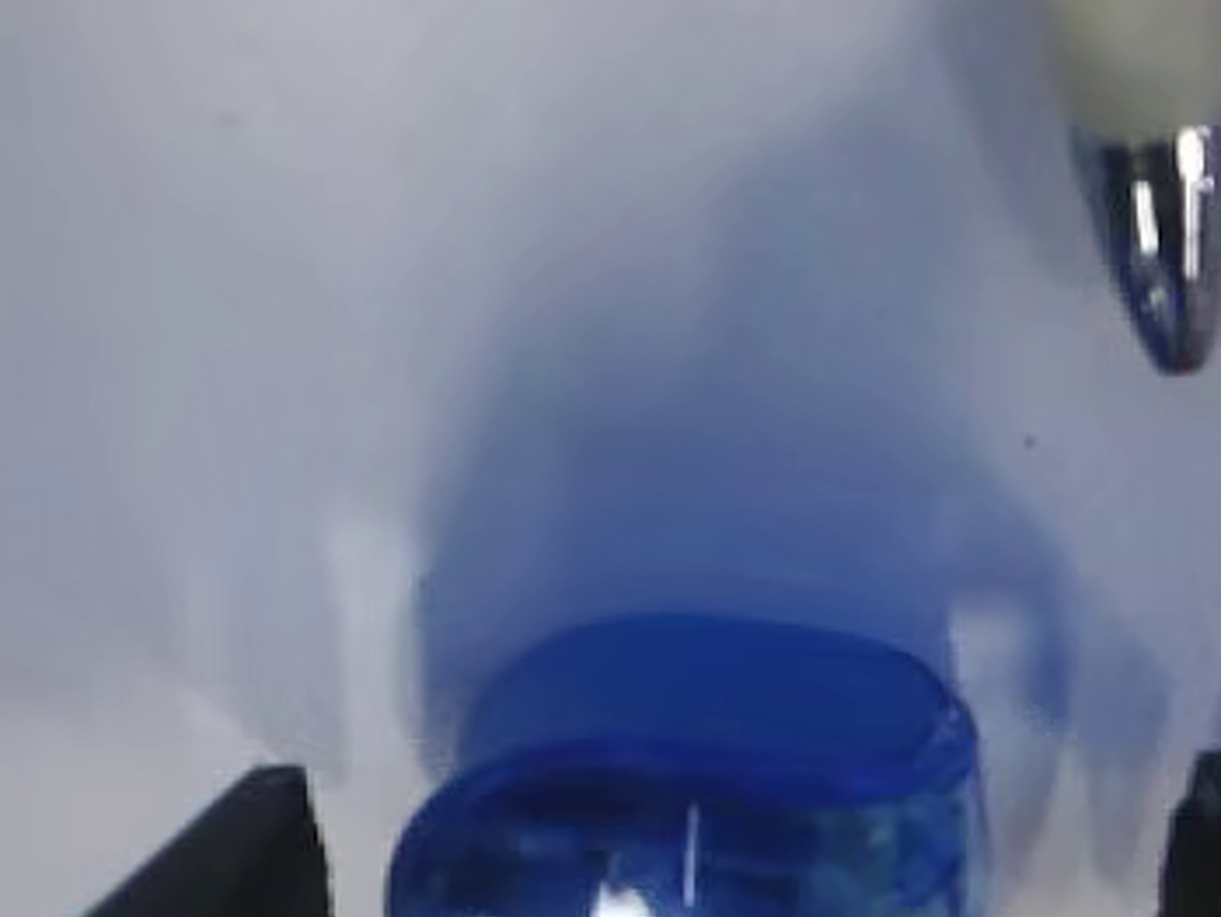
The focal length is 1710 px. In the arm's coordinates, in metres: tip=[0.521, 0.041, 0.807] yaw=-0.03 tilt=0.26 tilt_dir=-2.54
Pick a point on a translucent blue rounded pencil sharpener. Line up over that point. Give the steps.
Translucent blue rounded pencil sharpener: at (685, 901)
Going straight down, the gripper lands at: (732, 807)
Error right in the picture ≈ -0.001 m
Error up in the picture ≈ 0.002 m
Picture right, in the arm's axes = (cos(yaw), sin(yaw)) = (cos(-0.03), sin(-0.03)) = (1.000, -0.030)
Picture up, in the arm's axes = (-sin(yaw), cos(yaw)) = (0.030, 1.000)
Move = error right * picture right + error up * picture up = -0.001 * (1.000, -0.030) + 0.002 * (0.030, 1.000) = (-0.001, 0.002) m
New position = tip + move = (0.521, 0.041) + (-0.001, 0.002) = (0.520, 0.043) m
Length of the move = sqrt((-0.001)^2 + 0.002^2) = 0.002 m
Already lined up (within 0.02 m)? 0.002 < 0.02, so yes
